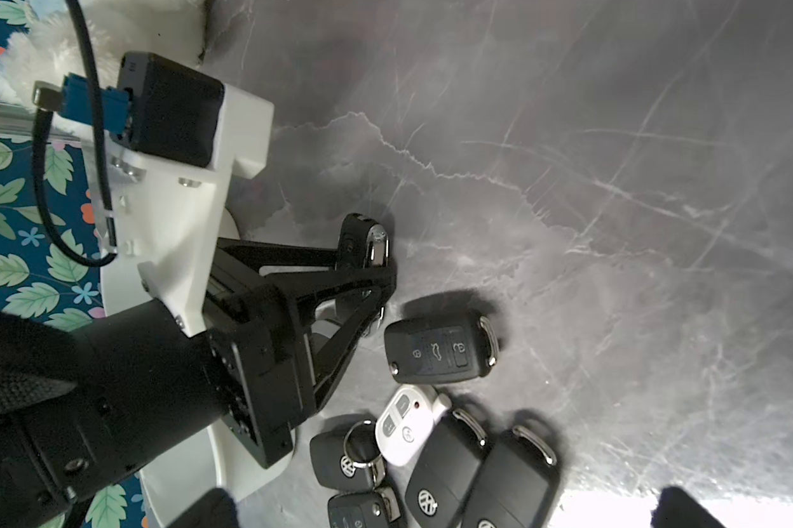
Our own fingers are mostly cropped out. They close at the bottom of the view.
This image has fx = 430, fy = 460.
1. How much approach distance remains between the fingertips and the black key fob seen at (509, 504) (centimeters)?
~6.7 centimeters
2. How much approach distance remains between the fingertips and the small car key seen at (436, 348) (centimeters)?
~11.2 centimeters
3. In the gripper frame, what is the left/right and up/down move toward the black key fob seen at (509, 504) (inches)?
1.4 inches to the right, 3.5 inches down
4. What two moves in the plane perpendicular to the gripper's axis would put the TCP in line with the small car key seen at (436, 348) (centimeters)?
0.3 centimeters to the right, 4.0 centimeters down
